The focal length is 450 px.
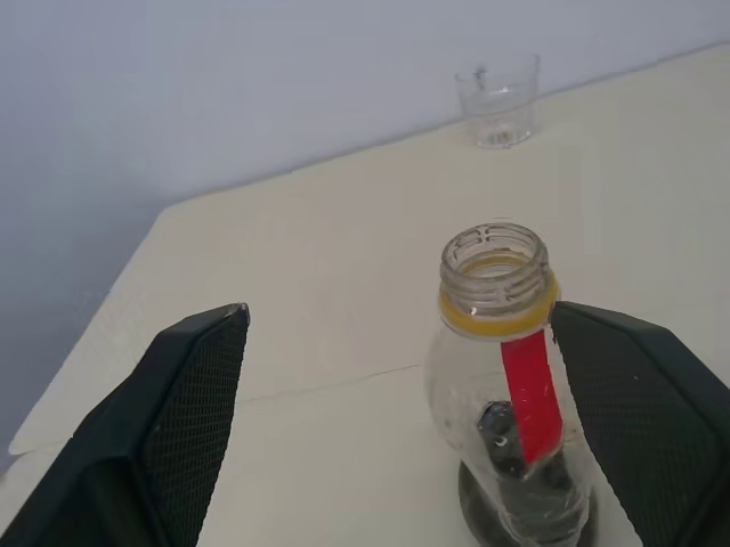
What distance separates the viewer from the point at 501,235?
5.09 inches

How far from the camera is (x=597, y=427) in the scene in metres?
0.085

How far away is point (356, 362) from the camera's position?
0.319 meters

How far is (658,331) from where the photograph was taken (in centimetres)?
7.3

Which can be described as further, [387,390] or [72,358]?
[72,358]

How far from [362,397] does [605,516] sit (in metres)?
0.147

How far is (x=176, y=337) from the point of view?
0.247 feet

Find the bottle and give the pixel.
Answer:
(502, 375)

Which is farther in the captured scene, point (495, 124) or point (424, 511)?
point (495, 124)

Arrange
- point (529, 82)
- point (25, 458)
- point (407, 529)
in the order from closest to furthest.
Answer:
point (407, 529) < point (25, 458) < point (529, 82)

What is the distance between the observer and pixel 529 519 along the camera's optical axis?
162mm

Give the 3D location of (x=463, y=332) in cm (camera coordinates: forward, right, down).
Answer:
(12.1, 2.5, 1.5)

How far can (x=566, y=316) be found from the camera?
0.096m

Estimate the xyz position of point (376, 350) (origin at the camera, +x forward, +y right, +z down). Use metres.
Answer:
(0.322, 0.006, 0.053)

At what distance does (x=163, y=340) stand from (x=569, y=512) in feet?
0.505

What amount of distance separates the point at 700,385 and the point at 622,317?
2.1 cm

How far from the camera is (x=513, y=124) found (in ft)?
1.605
